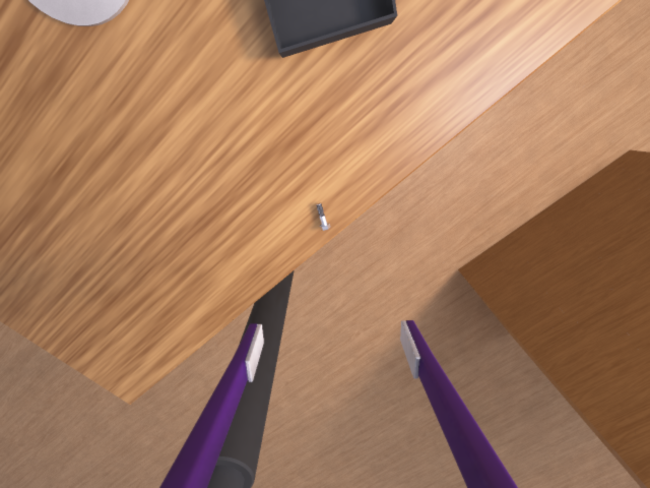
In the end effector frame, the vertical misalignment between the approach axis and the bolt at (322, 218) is 15 mm up.
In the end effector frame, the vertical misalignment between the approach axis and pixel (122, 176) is 55 mm up.
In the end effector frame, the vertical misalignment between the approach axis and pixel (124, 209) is 22 mm up.
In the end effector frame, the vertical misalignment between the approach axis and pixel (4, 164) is 67 mm up.
